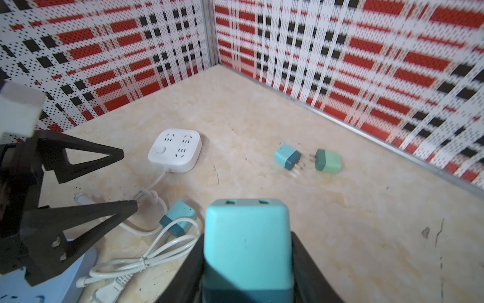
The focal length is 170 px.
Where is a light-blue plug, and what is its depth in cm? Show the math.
Location: (246, 242)
Edge pixels: (204, 250), (292, 250)
Apparent size = 292 - 204 = 88 px
Physical size: about 3.9 cm
Distance = focal length * physical size / apparent size = 170 * 3.9 / 88 = 7.5 cm
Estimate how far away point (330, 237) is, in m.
0.286
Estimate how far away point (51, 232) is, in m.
0.133
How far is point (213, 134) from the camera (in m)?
0.442
